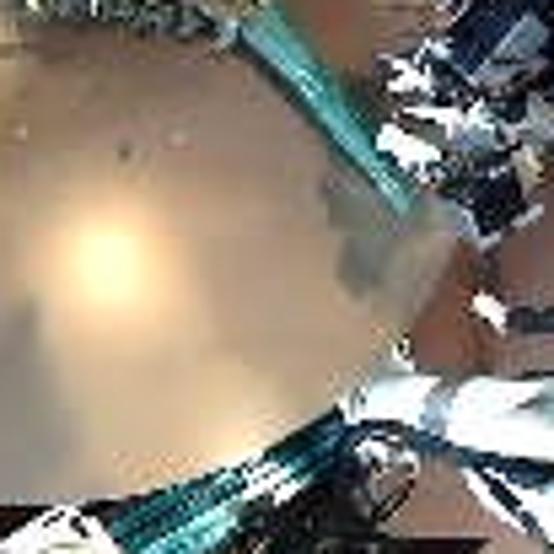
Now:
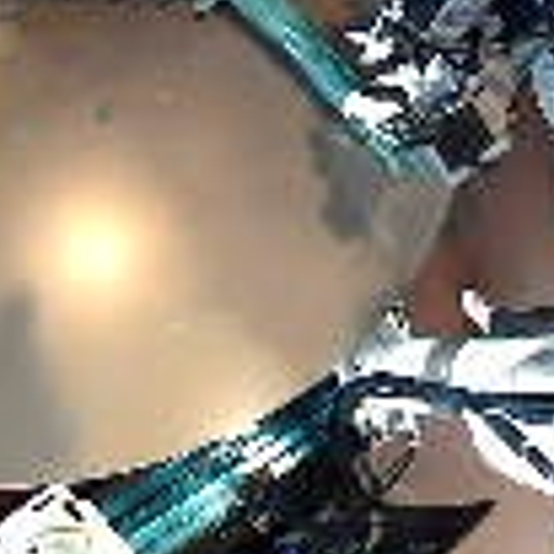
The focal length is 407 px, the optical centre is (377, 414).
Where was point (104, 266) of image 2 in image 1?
[119, 300]
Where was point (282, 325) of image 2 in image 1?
[289, 360]
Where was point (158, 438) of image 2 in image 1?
[166, 464]
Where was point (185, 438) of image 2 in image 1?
[192, 464]
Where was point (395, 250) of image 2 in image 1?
[404, 288]
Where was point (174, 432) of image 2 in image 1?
[182, 459]
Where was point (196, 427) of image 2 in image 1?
[203, 455]
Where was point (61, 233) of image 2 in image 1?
[78, 266]
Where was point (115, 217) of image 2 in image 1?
[129, 254]
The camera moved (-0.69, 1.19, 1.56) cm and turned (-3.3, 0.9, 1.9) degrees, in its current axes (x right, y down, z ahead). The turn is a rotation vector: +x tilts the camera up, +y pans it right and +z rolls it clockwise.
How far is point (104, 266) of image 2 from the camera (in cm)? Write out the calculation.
Same point in image 1: (119, 300)
Lens distortion: too large to triangulate
Estimated depth: about 26.7 cm
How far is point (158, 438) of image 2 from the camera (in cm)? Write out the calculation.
Same point in image 1: (166, 464)
Lens distortion: too large to triangulate
Estimated depth: about 32.1 cm
